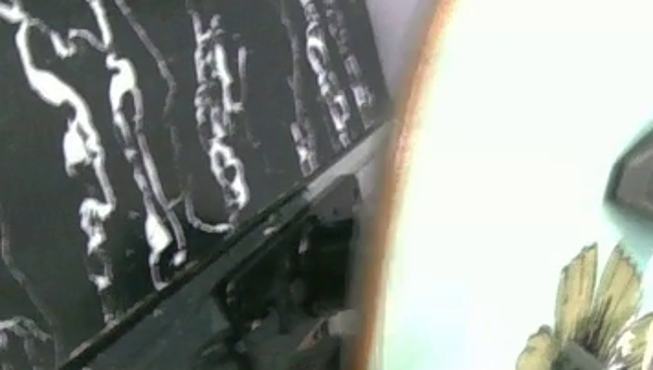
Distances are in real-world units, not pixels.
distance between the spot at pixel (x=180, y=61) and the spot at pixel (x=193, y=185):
67 mm
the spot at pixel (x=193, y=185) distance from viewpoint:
444 mm
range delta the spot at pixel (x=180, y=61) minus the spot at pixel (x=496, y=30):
306 mm
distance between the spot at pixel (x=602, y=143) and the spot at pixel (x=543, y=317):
51 mm
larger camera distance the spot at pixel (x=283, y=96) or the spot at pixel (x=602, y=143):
the spot at pixel (x=283, y=96)
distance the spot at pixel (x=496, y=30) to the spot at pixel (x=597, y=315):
126 mm
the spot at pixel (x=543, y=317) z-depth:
206 mm
